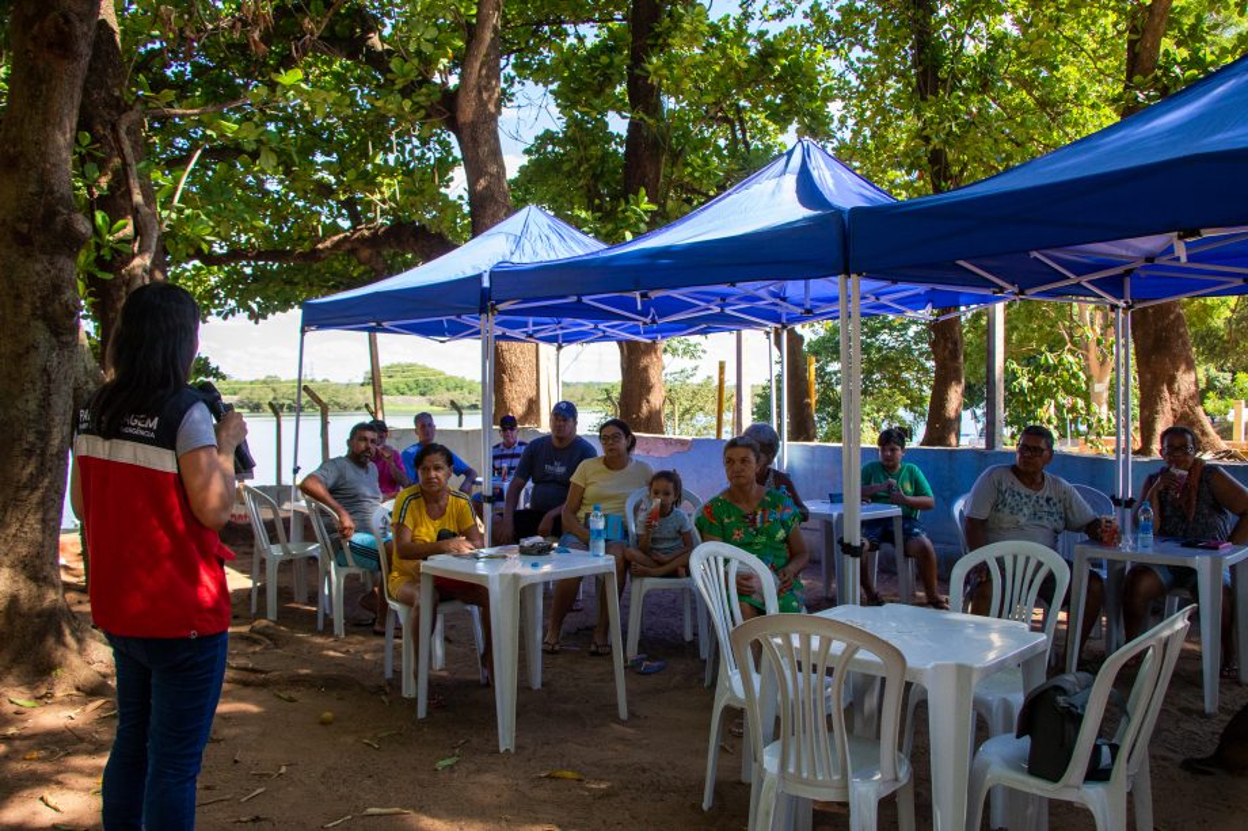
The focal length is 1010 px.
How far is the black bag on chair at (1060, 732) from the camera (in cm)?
268.8
